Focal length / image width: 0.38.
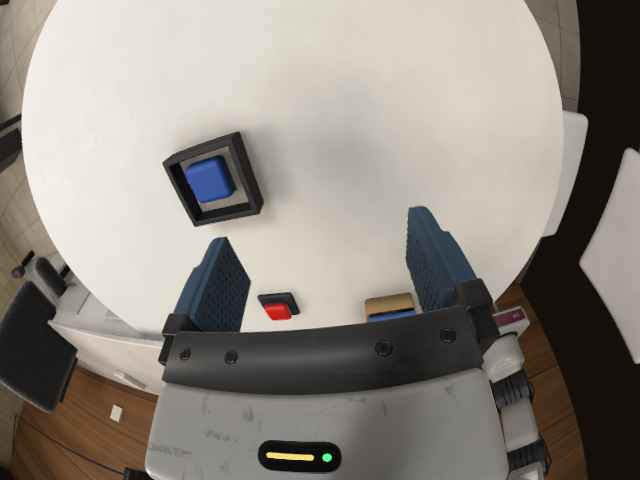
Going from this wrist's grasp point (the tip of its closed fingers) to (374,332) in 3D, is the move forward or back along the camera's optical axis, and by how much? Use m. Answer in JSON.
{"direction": "back", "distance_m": 0.070}

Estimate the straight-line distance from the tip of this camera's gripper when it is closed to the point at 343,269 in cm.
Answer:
25.3

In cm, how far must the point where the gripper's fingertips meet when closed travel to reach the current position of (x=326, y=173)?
16.6

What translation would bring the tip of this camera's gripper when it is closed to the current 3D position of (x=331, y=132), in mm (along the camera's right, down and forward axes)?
(12, -120, 113)

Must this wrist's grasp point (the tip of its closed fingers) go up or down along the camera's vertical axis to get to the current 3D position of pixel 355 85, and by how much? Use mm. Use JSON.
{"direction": "up", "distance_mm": 160}

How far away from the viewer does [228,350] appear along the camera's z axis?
2.53 inches

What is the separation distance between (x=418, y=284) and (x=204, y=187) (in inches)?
9.38

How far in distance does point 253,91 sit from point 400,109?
155mm

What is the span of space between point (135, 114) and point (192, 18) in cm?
13.5

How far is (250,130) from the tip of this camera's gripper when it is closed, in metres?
0.182

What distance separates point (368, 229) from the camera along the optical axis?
328 millimetres

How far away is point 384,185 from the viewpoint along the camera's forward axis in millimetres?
284

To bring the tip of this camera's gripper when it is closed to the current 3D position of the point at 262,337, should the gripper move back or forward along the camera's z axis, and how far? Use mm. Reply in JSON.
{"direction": "back", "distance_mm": 65}

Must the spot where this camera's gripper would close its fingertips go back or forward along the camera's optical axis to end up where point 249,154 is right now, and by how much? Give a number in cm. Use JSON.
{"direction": "forward", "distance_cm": 12.8}

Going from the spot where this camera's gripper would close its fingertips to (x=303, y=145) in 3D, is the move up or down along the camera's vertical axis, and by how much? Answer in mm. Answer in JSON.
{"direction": "up", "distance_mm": 108}

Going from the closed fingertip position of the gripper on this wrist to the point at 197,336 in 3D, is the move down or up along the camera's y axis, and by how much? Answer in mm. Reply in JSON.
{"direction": "down", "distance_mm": 27}

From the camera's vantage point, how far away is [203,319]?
0.091 meters

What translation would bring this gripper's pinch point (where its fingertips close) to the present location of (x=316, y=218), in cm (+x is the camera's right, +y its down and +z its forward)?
(-0.5, -3.3, 18.6)

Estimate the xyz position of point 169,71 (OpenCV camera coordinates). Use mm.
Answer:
(-165, -185, 187)

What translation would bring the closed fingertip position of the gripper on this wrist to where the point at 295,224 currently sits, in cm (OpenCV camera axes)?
(-3.3, -2.6, 19.2)
